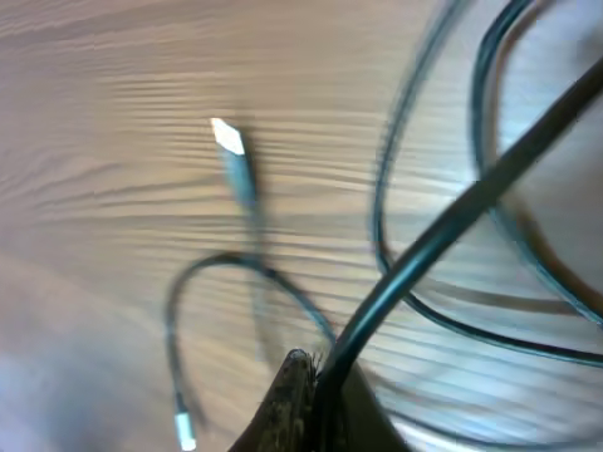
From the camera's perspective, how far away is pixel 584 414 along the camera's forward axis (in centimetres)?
15.6

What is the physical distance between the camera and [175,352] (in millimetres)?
322

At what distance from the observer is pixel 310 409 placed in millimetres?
68

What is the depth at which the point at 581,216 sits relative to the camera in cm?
13.9

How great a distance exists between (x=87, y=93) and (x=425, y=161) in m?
0.250

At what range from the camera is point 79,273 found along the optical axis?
37.9 cm

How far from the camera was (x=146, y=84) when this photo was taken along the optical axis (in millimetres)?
259

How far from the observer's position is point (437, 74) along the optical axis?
156mm

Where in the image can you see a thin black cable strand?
[437, 251]

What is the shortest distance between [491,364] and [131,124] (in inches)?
10.09

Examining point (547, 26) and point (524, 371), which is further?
point (524, 371)

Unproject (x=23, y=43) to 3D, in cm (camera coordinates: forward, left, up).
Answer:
(32.9, 21.4, 14.2)

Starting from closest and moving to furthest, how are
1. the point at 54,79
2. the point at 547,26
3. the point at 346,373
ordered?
1. the point at 346,373
2. the point at 547,26
3. the point at 54,79

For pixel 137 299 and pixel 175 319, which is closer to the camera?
pixel 175 319

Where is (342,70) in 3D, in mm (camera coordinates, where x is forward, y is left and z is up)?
(180, -18, 69)

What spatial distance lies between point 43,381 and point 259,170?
1.518ft

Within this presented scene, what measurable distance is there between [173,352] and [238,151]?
0.586 ft

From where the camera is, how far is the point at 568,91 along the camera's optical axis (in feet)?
0.431
